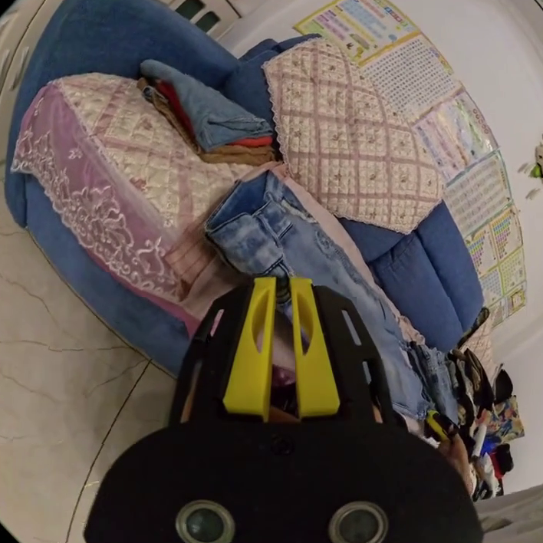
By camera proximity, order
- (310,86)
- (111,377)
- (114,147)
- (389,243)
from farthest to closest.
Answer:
(389,243), (310,86), (111,377), (114,147)

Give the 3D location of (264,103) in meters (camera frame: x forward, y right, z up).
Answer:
(0.826, -0.043, 0.771)

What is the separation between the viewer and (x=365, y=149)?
0.89 metres

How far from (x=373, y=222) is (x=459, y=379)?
3.651 ft

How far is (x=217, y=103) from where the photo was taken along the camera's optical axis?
20.25 inches

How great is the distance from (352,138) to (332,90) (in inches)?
10.71

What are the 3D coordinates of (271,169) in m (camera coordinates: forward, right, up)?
(0.800, -0.003, 0.402)

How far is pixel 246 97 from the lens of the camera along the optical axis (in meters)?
0.82

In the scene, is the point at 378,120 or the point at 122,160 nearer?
the point at 122,160

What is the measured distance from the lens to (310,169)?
3.076 ft

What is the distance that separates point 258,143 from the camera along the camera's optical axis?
2.530 feet

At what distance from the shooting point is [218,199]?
1.471 feet

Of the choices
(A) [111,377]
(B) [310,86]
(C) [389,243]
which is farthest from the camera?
(C) [389,243]

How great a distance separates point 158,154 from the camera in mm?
381

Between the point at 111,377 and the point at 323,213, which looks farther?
the point at 323,213

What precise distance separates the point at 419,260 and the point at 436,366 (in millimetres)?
648

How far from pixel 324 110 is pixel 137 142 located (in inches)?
34.35

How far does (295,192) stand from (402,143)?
2.215 ft

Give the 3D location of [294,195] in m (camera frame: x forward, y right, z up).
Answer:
(0.770, 0.081, 0.279)

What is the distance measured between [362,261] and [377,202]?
32.0cm

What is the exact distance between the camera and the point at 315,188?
979 mm

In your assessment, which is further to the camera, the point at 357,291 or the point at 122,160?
the point at 357,291

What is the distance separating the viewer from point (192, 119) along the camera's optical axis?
44.5 cm
